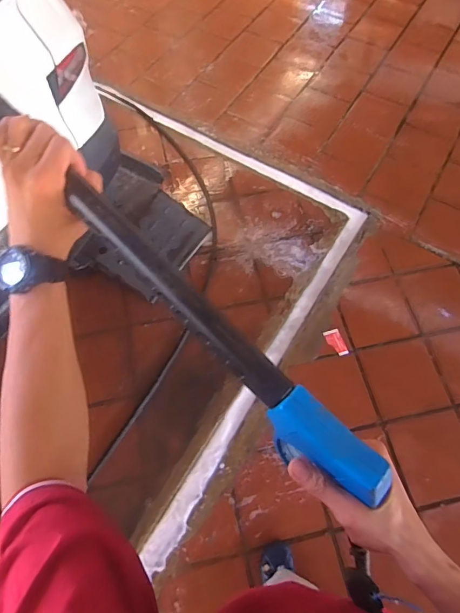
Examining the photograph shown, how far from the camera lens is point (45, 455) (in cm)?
38.1

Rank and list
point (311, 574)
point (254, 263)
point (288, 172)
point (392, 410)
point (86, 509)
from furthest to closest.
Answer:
point (288, 172)
point (254, 263)
point (392, 410)
point (311, 574)
point (86, 509)

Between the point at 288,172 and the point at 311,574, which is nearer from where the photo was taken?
the point at 311,574

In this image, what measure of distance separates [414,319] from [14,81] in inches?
71.98

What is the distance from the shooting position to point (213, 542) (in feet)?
4.74

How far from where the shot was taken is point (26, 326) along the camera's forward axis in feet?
1.38

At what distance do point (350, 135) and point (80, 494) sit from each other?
2.35m

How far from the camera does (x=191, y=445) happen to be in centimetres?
157.9

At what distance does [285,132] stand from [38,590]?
2.61m

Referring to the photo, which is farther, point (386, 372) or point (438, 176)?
point (438, 176)

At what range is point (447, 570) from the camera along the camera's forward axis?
0.37 metres

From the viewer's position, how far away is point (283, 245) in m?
2.00

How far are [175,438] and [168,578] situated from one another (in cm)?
46.0

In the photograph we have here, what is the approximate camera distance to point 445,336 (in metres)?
1.95

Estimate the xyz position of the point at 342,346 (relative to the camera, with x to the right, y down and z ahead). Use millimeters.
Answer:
(499, 178, 1809)

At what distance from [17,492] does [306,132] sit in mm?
2501

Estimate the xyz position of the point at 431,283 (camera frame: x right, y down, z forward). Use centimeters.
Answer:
(97.8, -11.4, 198.5)

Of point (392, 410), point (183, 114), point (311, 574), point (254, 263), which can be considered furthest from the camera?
point (183, 114)

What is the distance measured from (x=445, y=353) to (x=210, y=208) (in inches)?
53.45

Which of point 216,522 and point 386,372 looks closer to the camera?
point 216,522

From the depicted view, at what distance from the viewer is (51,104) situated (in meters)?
1.14

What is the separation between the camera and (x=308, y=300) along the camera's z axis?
188.5cm

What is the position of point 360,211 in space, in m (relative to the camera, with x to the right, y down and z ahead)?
(0.684, -0.498, 2.133)
